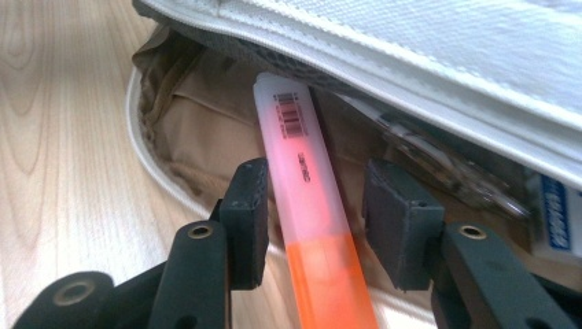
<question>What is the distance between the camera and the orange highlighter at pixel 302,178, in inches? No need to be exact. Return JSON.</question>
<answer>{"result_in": 4}</answer>
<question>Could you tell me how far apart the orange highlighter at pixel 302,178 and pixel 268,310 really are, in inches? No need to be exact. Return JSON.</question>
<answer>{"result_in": 2}</answer>
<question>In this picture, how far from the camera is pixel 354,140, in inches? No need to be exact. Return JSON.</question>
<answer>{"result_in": 6}</answer>
